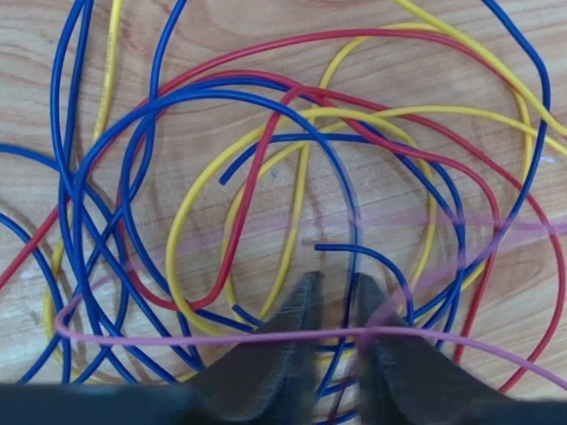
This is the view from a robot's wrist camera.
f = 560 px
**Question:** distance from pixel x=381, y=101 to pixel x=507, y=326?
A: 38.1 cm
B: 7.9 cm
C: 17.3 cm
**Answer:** B

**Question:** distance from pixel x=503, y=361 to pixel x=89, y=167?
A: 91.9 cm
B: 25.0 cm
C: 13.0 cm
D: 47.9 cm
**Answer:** C

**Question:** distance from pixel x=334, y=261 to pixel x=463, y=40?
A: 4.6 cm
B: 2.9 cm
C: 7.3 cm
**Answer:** C

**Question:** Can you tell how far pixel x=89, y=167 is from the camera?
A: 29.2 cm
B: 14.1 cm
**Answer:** B

